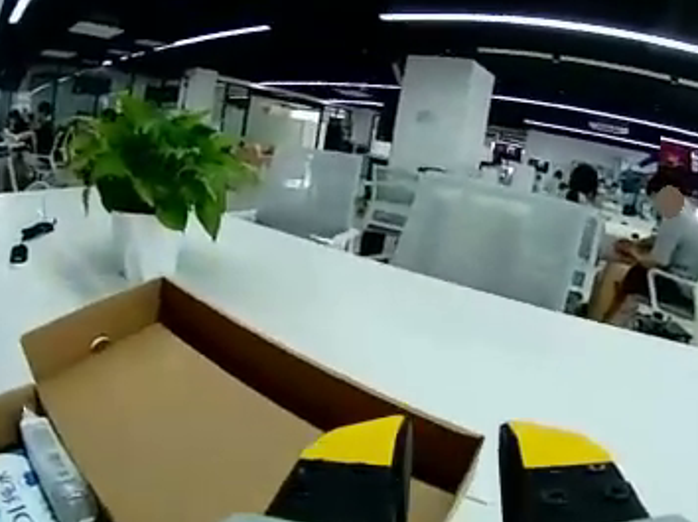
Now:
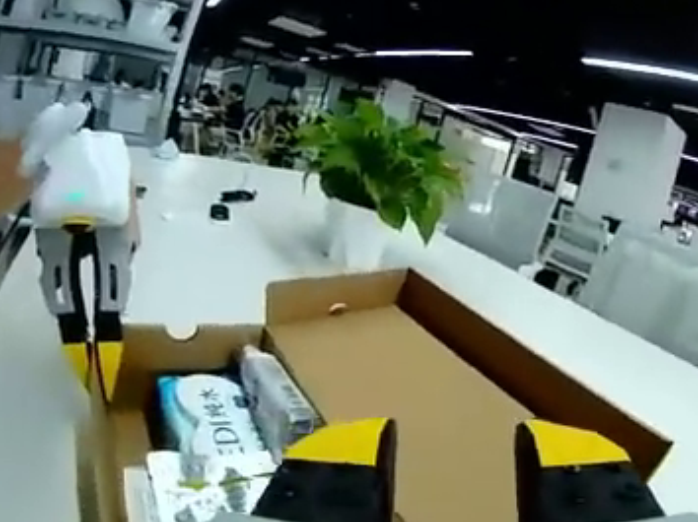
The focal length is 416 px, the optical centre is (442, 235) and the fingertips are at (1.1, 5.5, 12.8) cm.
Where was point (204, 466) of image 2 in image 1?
out of view
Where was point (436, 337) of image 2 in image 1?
[205, 354]
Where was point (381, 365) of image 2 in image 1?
[144, 404]
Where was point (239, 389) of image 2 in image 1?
[28, 463]
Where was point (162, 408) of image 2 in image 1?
out of view
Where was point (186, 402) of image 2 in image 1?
out of view
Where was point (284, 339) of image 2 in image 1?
[51, 396]
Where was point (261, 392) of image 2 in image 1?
[37, 466]
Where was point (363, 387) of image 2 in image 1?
[126, 437]
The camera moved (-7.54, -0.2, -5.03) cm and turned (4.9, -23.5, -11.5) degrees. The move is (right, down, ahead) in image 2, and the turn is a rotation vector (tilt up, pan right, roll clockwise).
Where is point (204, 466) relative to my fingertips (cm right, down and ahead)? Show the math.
Match in image 1: out of view, so can't triangulate
Depth by eye: about 19.1 cm
Right of the camera: about -14.3 cm
Down from the camera: about 13.9 cm
Offset = (right, down, depth) - fingertips = (-14.3, 13.9, 19.1) - (1.1, 5.5, 12.8) = (-15.4, 8.4, 6.3) cm
Would the fingertips close on that exact spot? no
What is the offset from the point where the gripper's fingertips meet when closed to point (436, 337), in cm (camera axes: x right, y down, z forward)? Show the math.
Match in image 1: (205, 354)
Lens distortion: too large to triangulate
Depth by eye: about 38.4 cm
Right of the camera: about -0.5 cm
Down from the camera: about 9.7 cm
Offset = (right, down, depth) - fingertips = (-0.5, 9.7, 38.4) - (1.1, 5.5, 12.8) = (-1.6, 4.2, 25.6) cm
Would the fingertips close on that exact spot? no
